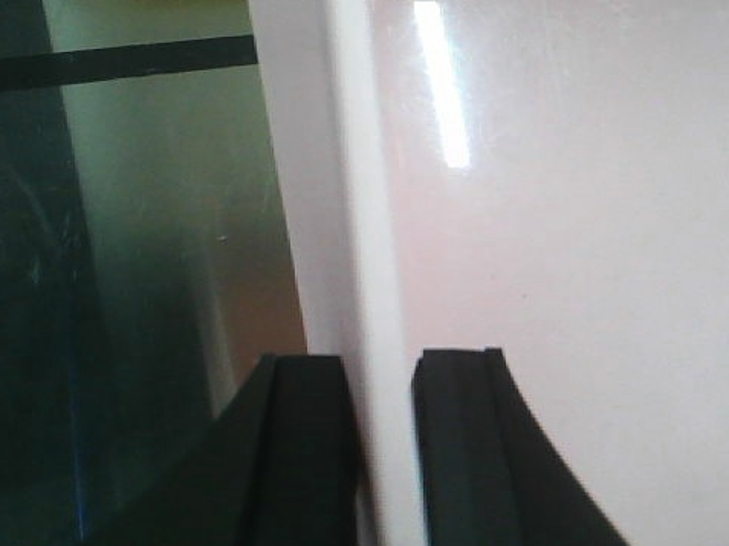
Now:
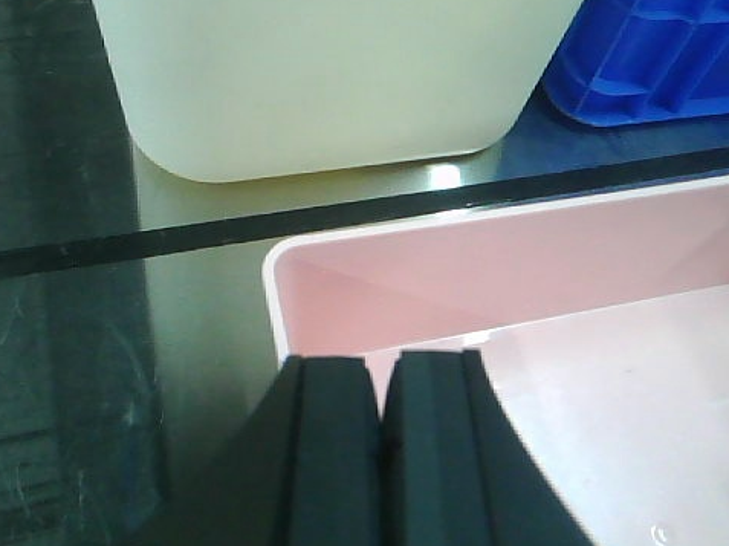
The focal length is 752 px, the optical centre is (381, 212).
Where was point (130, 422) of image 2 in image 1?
[36, 281]
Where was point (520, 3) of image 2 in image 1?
out of view
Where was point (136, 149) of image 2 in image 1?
out of view
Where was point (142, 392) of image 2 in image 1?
[50, 246]
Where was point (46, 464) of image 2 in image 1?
out of view
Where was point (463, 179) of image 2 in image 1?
hidden
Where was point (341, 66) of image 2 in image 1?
out of view
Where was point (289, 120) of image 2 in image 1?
out of view
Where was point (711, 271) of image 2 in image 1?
hidden
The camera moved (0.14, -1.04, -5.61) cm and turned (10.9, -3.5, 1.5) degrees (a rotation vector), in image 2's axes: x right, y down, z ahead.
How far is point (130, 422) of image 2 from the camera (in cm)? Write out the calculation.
Same point in image 1: (36, 281)
Lens distortion: small
Without the rotation = (36, 281) rotated by (-10.9, 3.5, -1.5) degrees = (82, 435)
Parallax in x = 82 - 130 = -48 px
Pixels from centre = 82 - 381 = -299 px
Depth = (focal length · move right - pixels from centre · move ahead) / parallax = (752 · 0.14 - (-299) · (-5.61)) / (-48) = (105.28 - 1677.39) / (-48) = -1572.11 / (-48) = 32.8 cm
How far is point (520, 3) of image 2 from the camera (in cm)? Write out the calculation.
Same point in image 1: out of view, so can't triangulate
Estimated depth ≈ 33.5 cm
